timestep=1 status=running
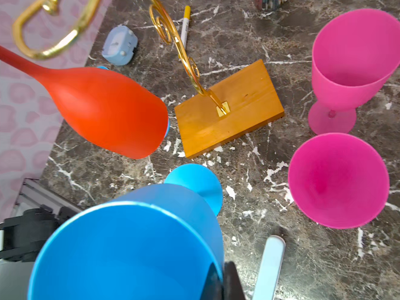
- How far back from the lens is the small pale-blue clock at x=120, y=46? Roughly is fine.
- 57 cm
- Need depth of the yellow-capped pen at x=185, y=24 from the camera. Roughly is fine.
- 53 cm
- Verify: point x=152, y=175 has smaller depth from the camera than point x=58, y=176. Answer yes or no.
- yes
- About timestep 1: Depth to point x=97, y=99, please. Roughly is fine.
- 20 cm
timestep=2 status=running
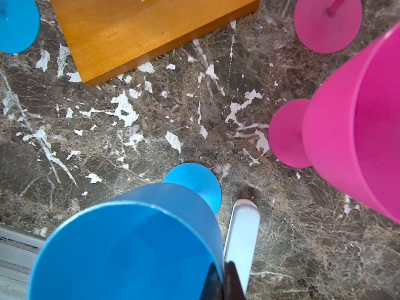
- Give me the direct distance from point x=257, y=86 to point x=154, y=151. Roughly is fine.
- 14 cm
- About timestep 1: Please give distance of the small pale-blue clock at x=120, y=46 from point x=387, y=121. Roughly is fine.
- 61 cm
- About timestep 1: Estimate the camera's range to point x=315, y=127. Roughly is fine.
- 34 cm
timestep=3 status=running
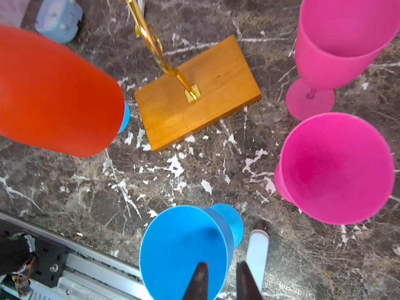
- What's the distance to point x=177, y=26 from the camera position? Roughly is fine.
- 43 cm
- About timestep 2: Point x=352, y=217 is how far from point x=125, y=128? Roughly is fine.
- 29 cm
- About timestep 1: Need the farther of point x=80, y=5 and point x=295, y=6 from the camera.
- point x=80, y=5
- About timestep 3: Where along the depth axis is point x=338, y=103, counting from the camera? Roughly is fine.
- 31 cm
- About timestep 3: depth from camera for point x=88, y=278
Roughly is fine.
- 39 cm
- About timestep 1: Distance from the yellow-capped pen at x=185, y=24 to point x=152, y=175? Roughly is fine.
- 37 cm
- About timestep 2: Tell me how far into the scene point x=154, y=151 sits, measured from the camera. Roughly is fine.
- 25 cm
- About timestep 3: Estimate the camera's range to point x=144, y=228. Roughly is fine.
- 37 cm
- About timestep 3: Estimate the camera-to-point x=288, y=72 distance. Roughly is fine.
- 34 cm
